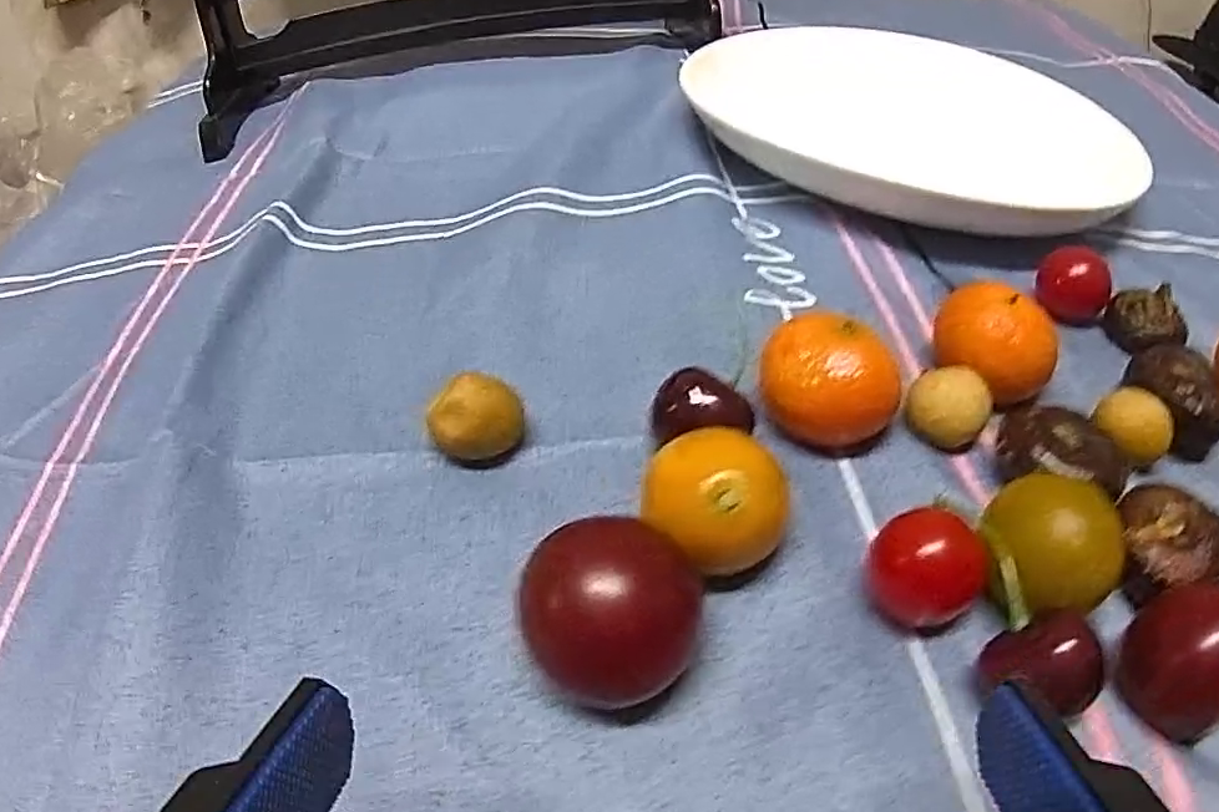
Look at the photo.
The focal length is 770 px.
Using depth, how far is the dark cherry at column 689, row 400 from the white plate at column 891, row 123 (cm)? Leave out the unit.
27.9
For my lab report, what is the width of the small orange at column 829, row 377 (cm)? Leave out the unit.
4.2
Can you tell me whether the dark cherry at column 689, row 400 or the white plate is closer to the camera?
dark cherry
